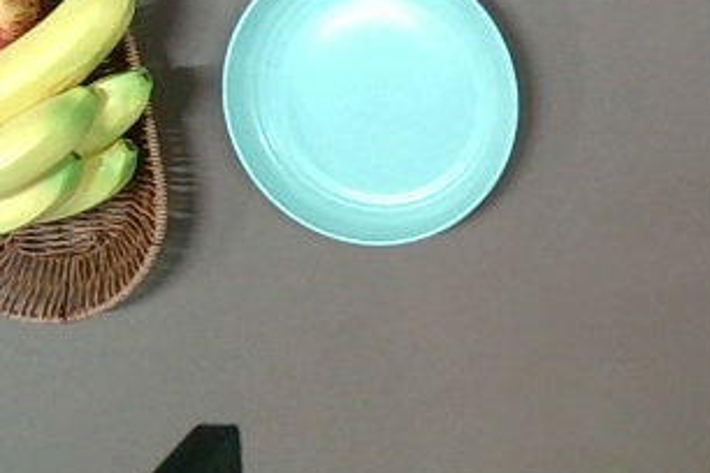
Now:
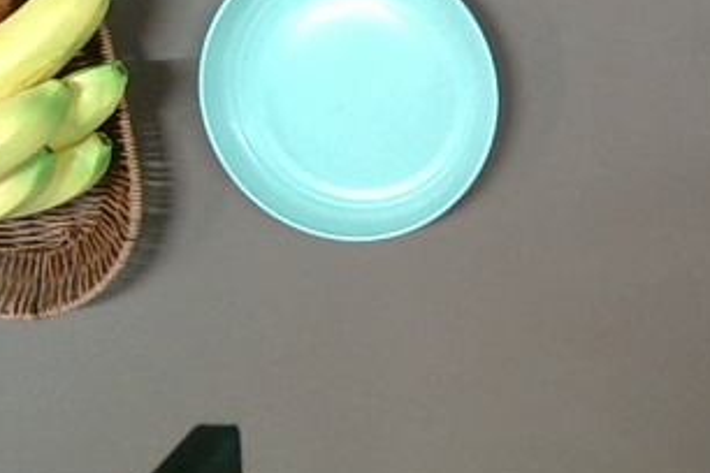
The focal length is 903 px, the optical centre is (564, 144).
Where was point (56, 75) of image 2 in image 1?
[83, 82]
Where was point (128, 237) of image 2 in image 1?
[154, 242]
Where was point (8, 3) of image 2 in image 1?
[36, 12]
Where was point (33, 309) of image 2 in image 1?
[62, 313]
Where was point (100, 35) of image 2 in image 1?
[126, 42]
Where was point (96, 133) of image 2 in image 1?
[122, 139]
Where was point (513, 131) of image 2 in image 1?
[534, 134]
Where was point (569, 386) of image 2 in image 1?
[591, 390]
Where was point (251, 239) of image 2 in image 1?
[275, 244]
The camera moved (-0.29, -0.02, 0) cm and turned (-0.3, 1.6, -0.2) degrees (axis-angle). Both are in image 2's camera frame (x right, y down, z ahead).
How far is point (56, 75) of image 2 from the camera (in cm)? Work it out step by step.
Match in image 1: (83, 82)
Lens distortion: small
Without the rotation = (83, 82) rotated by (0.3, -1.6, 0.2) degrees = (50, 74)
Shift in x = 50 - 56 = -6 px, too small to triangulate
Estimated depth: about 57.8 cm
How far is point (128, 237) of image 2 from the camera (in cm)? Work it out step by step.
Match in image 1: (154, 242)
Lens distortion: small
Without the rotation = (154, 242) rotated by (0.3, -1.6, 0.2) degrees = (123, 237)
Shift in x = 123 - 128 = -5 px, too small to triangulate
Estimated depth: about 61.1 cm
